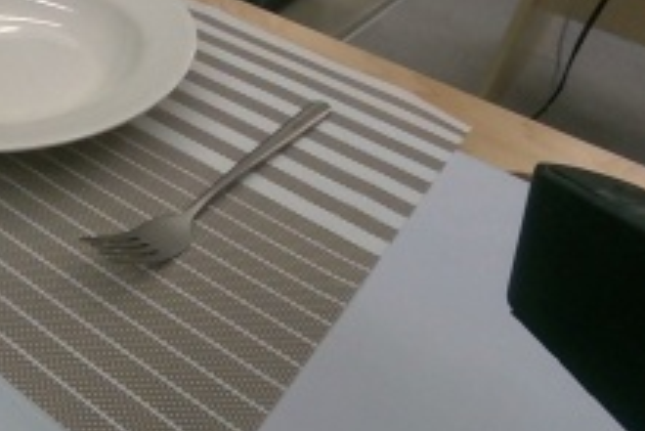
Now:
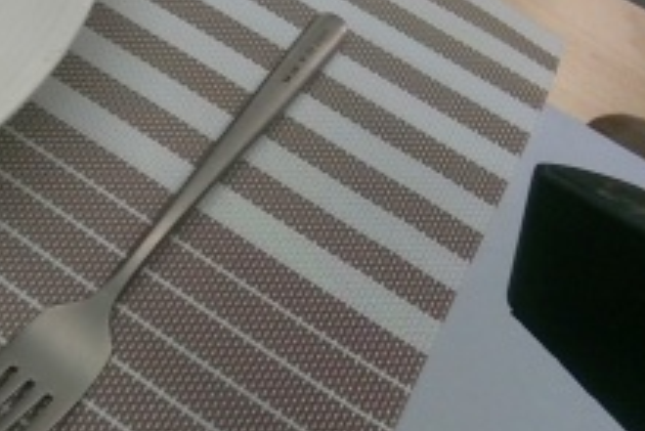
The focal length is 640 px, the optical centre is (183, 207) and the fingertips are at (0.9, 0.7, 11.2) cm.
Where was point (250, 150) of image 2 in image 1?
[272, 159]
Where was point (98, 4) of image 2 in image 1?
[183, 93]
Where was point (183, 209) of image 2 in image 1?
[230, 181]
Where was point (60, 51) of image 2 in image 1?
[157, 99]
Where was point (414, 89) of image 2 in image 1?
[372, 138]
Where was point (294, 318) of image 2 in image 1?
[299, 234]
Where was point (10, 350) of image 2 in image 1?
[132, 232]
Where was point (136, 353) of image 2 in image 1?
[206, 242]
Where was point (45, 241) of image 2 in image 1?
[150, 189]
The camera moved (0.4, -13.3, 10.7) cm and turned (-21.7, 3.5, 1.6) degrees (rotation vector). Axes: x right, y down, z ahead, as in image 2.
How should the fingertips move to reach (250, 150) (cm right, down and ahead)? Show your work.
Match in image 1: (272, 159)
Lens distortion: small
Corrected for the turn = (272, 159) rotated by (21.7, -3.5, -1.6) degrees = (234, -106)
Disparity in y = -106 - 150 = -256 px
Pixels from centre = -106 - 207 = -313 px
Depth = (focal length * move down - pixels from centre * move ahead) / disparity = (640 * (-13.3) - (-313) * 10.7) / (-256) = (-8512 - (-3349.1)) / (-256) = -5162.9 / (-256) = 20.2 cm
Right of the camera = (x - centre x) * depth / focal length = (250 - 183) * 20.2 / 640 = 2.1 cm
Down from the camera = (y - centre y) * depth / focal length = (150 - 207) * 20.2 / 640 = -1.8 cm
Offset = (right, down, depth) - fingertips = (2.1, -1.8, 20.2) - (0.9, 0.7, 11.2) = (1.2, -2.5, 9.0) cm
If I closed now, would that point be between the fingertips? no
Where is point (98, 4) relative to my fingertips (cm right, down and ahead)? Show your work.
Match in image 1: (183, 93)
Lens distortion: small
Corrected for the turn = (183, 93) rotated by (21.7, -3.5, -1.6) degrees = (133, -190)
Disparity in y = -190 - 4 = -194 px
Pixels from centre = -190 - 207 = -397 px
Depth = (focal length * move down - pixels from centre * move ahead) / disparity = (640 * (-13.3) - (-397) * 10.7) / (-194) = (-8512 - (-4247.9)) / (-194) = -4264.1 / (-194) = 22.0 cm
Right of the camera = (x - centre x) * depth / focal length = (98 - 183) * 22.0 / 640 = -2.9 cm
Down from the camera = (y - centre y) * depth / focal length = (4 - 207) * 22.0 / 640 = -7.0 cm
Offset = (right, down, depth) - fingertips = (-2.9, -7.0, 22.0) - (0.9, 0.7, 11.2) = (-3.8, -7.7, 10.8) cm
If I closed now, would that point be between the fingertips? no
